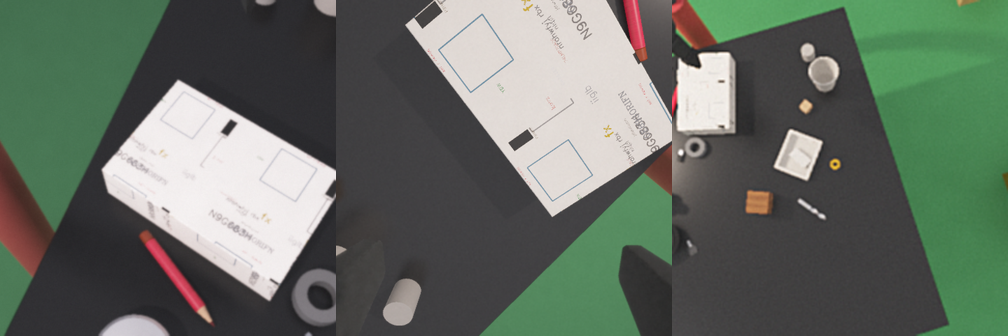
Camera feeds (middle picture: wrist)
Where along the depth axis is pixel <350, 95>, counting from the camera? 14.1 inches
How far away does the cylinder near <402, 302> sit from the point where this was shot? 15.7 inches
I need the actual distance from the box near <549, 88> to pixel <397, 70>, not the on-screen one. 6.7 inches
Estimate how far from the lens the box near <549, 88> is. 11.6 inches
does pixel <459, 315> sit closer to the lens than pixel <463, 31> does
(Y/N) N
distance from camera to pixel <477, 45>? 11.1 inches
